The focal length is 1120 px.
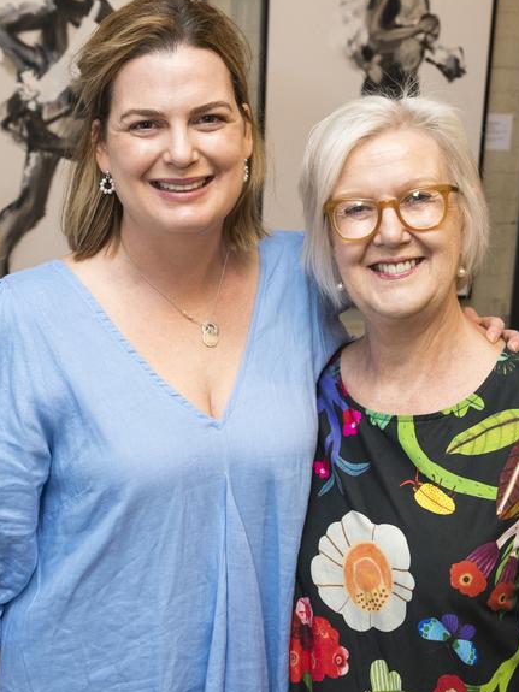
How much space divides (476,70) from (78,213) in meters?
2.98

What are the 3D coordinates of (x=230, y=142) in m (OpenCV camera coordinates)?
(-0.04, -0.25, 1.43)

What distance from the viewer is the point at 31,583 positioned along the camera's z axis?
4.63 ft

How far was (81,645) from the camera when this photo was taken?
1.39 metres

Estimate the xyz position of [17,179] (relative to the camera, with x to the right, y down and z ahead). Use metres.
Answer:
(-0.79, -0.54, 3.69)

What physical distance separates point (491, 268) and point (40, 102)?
1899mm

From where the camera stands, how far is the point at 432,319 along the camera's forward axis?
1.41 meters

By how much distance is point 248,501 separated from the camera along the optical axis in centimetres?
139

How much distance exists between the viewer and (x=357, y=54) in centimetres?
404

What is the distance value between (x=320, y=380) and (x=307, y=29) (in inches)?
105

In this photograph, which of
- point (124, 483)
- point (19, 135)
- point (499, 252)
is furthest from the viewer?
point (499, 252)

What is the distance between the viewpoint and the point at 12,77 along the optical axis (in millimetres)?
3618

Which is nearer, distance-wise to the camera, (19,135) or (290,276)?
(290,276)

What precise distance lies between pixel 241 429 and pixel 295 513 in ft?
0.43

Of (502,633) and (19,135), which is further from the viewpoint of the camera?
(19,135)

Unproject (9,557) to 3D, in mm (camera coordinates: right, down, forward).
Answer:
(-316, 267, 1381)

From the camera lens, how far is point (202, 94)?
141cm

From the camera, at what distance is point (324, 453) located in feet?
4.78

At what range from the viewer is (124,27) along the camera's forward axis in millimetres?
1409

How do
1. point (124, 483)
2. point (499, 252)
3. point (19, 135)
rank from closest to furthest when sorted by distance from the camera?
1. point (124, 483)
2. point (19, 135)
3. point (499, 252)

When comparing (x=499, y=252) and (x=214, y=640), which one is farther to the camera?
(x=499, y=252)

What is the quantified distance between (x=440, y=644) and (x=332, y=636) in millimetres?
139

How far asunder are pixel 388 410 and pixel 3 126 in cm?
255
